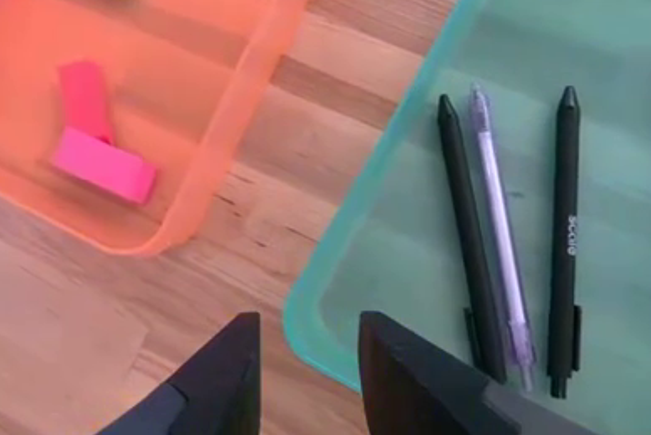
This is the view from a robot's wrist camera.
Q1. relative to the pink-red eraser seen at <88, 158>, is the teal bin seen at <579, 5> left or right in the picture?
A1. right

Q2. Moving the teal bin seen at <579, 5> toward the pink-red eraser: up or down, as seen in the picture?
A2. down

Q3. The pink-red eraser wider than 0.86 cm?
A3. yep

